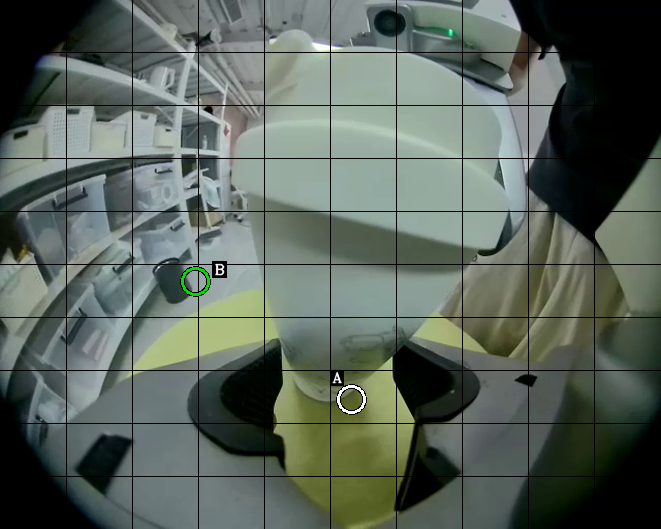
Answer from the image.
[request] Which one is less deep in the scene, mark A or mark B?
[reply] mark A
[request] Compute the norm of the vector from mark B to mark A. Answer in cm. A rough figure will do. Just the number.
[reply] 146
